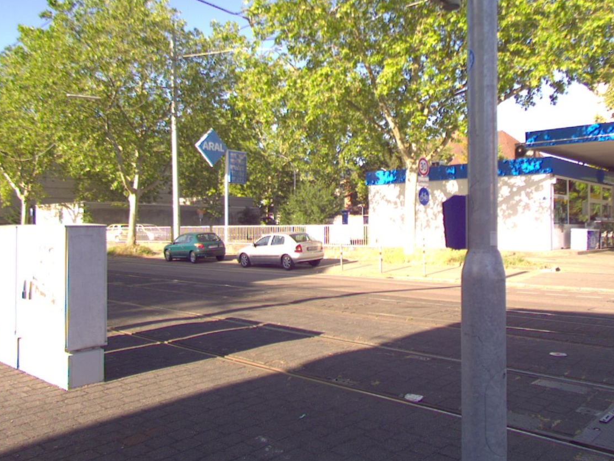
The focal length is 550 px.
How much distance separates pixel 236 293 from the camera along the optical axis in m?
11.8

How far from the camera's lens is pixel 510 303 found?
33.2ft

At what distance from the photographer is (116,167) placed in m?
36.9

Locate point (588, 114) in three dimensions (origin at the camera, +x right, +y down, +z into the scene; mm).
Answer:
(31376, -12507, 59296)

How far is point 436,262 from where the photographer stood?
65.3 feet

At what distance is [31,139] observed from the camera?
35.8 m

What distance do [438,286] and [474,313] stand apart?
19.2 ft

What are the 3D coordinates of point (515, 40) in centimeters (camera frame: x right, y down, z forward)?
(74, -65, 189)

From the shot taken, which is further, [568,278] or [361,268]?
[361,268]

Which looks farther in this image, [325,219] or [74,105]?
[325,219]

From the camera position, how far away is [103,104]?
102ft

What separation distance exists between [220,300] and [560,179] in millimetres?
17986

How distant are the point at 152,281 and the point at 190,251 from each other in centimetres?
1131

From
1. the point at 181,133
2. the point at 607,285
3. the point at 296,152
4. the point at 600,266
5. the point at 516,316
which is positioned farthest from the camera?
the point at 296,152

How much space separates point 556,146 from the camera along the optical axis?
21924mm

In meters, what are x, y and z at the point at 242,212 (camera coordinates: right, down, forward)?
(-6.71, -1.81, 57.93)

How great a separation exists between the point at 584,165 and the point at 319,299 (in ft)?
74.5

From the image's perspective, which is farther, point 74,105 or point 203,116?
point 203,116

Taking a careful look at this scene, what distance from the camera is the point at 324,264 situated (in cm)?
2324

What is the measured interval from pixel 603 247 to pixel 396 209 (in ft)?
31.6

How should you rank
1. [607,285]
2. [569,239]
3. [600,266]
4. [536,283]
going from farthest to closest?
[569,239] > [600,266] > [536,283] > [607,285]

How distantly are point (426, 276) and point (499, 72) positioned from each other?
15885 mm

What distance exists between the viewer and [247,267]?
2311 centimetres
